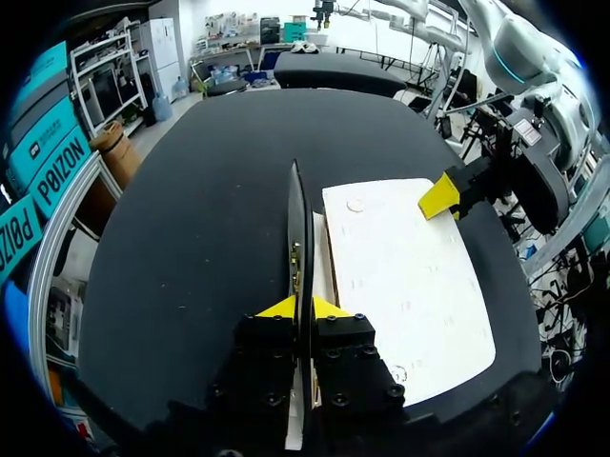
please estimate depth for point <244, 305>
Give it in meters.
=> About 0.171 m from the camera.
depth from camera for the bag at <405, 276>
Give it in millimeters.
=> About 140 mm from the camera.
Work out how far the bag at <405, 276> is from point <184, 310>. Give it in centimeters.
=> About 20.3 cm, straight-line.
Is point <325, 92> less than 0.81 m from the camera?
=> Yes.
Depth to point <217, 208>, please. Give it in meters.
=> 0.236 m.
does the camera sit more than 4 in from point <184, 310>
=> Yes.
